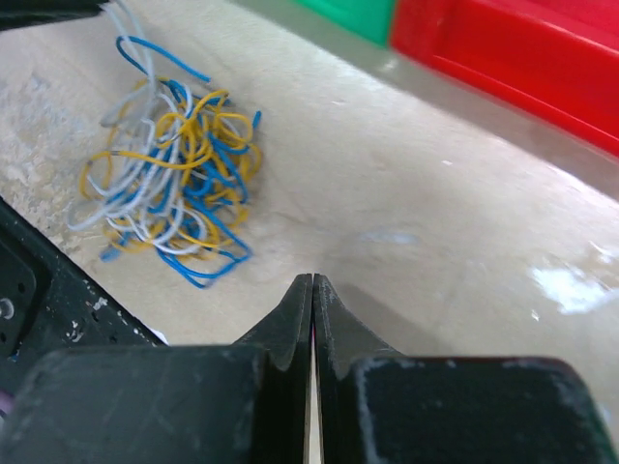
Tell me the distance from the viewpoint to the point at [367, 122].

Around 6.1 in

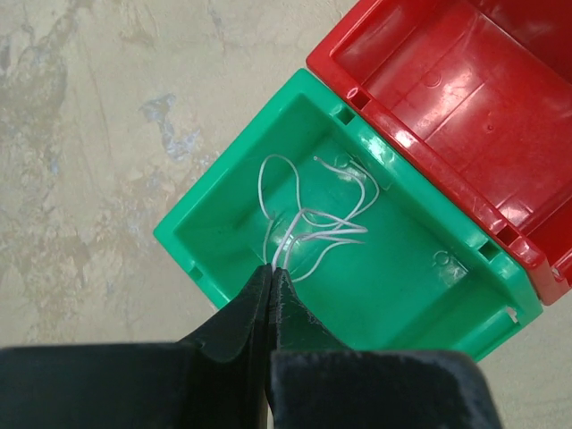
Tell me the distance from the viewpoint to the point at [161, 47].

Around 10.9 in

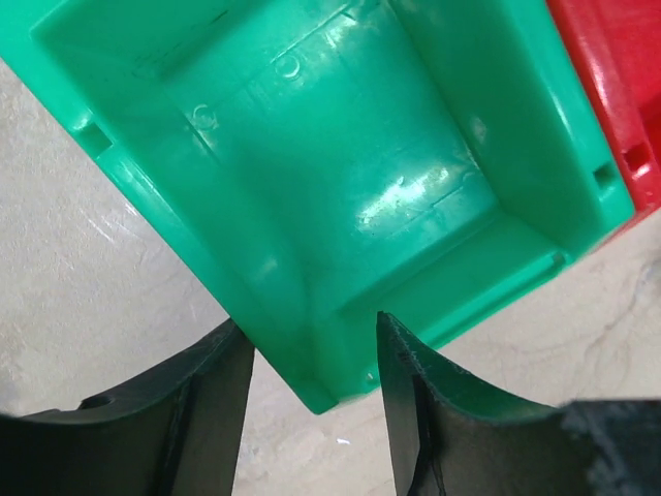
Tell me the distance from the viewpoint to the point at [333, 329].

Around 7.6 in

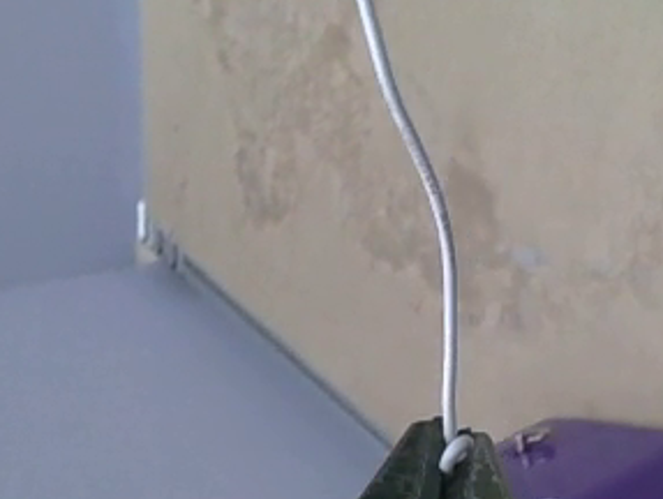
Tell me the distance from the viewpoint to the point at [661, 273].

Around 13.6 in

